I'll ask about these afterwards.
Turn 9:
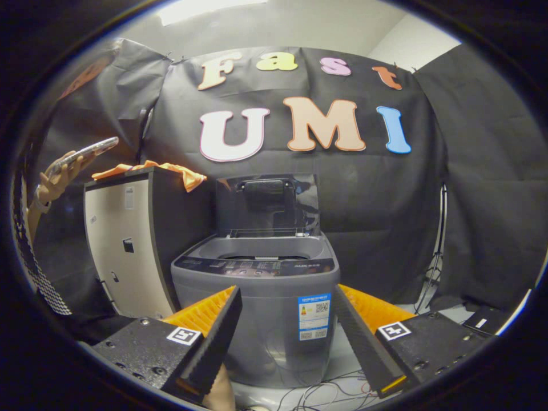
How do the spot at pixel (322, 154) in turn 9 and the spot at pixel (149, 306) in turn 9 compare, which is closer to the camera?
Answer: The spot at pixel (149, 306) in turn 9.
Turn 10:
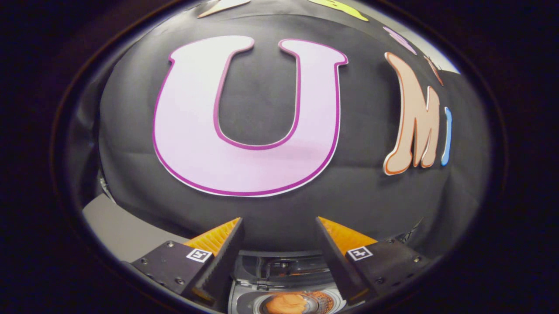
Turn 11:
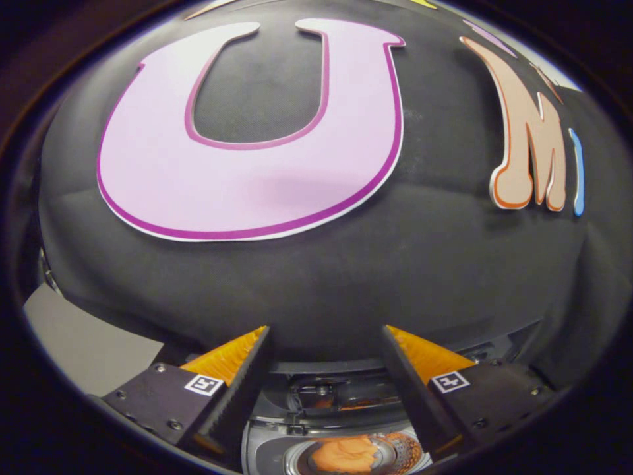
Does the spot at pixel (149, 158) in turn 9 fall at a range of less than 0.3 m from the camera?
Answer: No.
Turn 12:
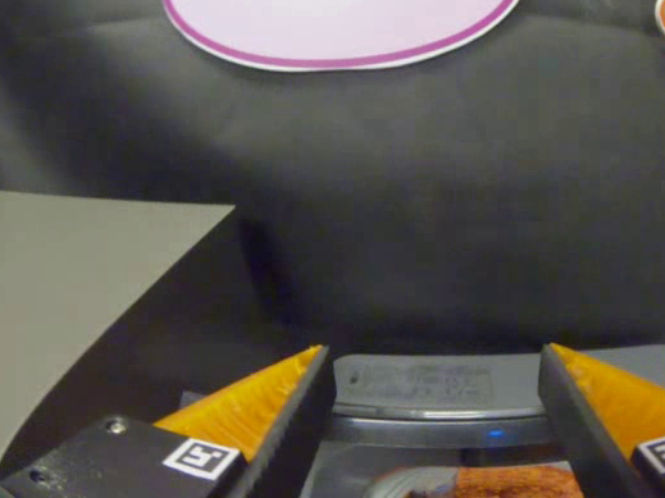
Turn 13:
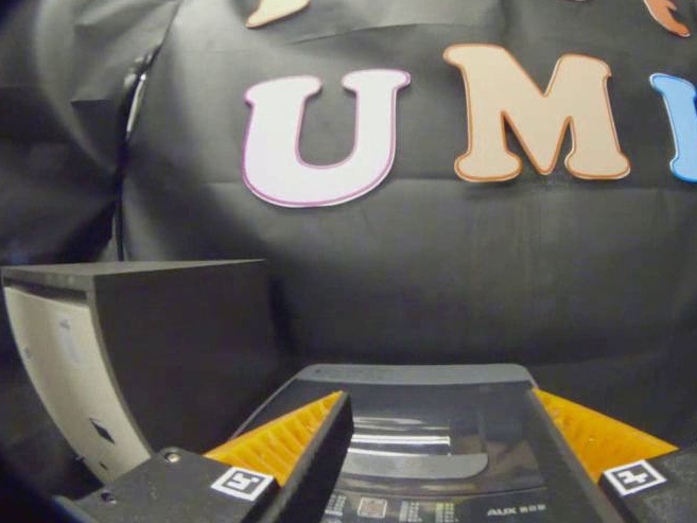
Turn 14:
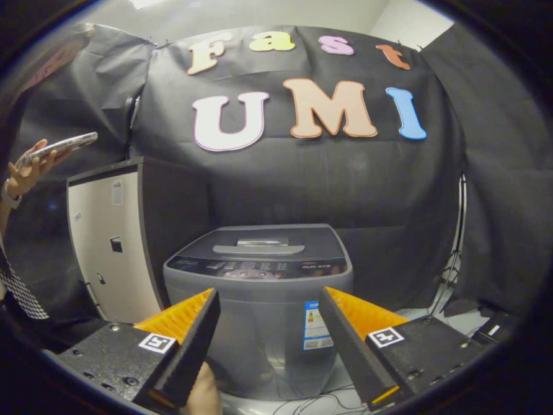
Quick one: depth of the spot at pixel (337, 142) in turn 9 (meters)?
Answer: 0.648 m.
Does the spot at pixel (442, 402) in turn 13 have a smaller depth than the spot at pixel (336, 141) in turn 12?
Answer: No.
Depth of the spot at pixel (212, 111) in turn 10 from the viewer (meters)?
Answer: 0.146 m.
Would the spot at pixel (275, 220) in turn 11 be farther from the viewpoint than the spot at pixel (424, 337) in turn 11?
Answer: No.
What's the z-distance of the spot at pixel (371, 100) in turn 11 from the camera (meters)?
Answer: 0.124 m.
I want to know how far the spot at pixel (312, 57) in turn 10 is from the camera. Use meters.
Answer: 0.146 m.
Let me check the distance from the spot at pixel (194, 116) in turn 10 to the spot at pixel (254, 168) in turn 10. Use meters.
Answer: 0.107 m.
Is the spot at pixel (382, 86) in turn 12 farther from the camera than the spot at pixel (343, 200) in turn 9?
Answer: No.
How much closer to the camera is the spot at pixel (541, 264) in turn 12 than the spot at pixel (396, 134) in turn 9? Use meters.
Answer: 0.331 m.
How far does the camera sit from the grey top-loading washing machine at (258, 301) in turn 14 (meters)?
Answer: 0.292 m.
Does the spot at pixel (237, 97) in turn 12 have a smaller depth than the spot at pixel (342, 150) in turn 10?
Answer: No.
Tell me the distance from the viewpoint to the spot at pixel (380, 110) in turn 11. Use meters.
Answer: 0.127 m.
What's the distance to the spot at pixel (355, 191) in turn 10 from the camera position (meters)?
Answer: 0.207 m.
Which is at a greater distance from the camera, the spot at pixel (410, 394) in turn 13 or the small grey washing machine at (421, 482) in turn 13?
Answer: The spot at pixel (410, 394) in turn 13.
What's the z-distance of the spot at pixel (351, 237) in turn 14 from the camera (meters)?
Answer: 0.665 m.
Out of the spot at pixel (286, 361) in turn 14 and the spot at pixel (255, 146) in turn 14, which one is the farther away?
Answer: The spot at pixel (255, 146) in turn 14.
